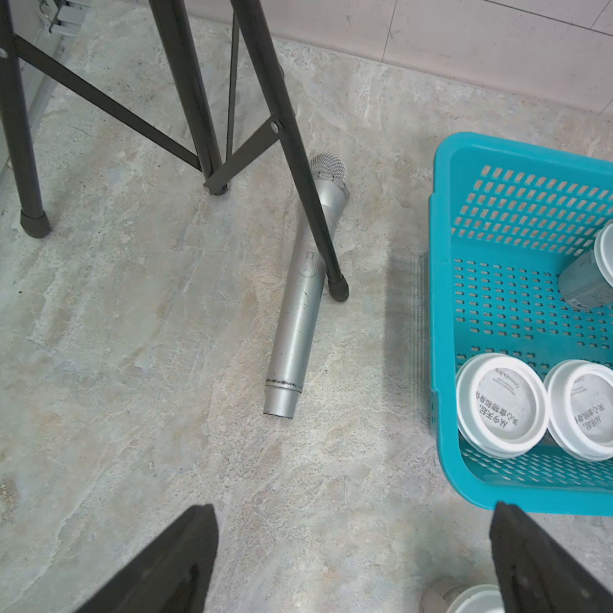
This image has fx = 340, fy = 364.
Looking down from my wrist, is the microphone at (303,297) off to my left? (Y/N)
Y
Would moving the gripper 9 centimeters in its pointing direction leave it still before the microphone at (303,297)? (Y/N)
Y
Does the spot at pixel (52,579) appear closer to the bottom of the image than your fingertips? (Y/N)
Y
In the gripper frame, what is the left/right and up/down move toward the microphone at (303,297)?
left by 4.6 centimeters, down by 2.9 centimeters
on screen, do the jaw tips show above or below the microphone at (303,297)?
below
